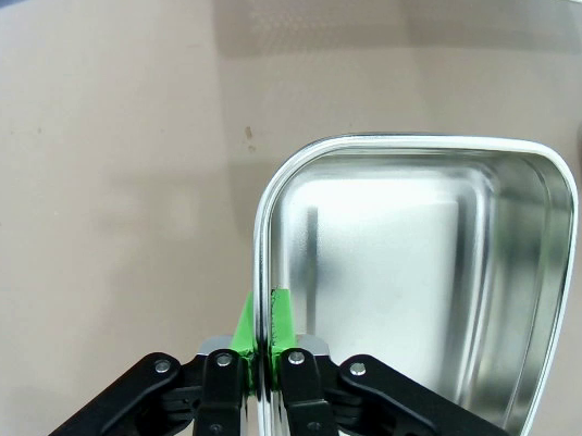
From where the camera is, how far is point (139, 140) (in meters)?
0.311

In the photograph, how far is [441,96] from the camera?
0.334 meters

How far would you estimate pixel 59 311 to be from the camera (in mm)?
308

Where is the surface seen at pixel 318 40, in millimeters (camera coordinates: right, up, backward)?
(24, 155, -322)

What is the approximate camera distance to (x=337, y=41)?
324 mm

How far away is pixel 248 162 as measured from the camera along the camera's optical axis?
321 mm

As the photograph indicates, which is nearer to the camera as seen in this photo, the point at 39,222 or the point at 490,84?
the point at 39,222

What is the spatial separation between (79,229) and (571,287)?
0.501m

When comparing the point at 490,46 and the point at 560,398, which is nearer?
the point at 490,46

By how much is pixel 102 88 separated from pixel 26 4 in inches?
5.58

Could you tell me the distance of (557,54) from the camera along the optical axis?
0.346m

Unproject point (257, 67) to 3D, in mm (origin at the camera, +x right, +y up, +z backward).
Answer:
(-29, 127, -318)

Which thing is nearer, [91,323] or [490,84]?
[91,323]

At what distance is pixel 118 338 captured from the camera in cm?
31.4

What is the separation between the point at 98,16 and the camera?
0.301m

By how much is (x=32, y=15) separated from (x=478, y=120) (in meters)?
0.447
